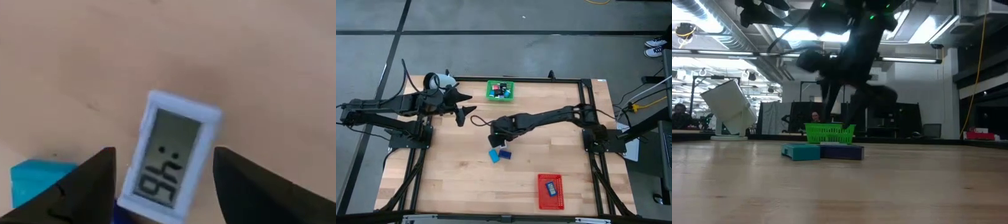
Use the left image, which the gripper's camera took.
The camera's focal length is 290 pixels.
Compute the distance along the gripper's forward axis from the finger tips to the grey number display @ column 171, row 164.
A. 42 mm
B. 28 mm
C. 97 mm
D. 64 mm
B.
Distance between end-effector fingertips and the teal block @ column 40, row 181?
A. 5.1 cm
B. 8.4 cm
B.
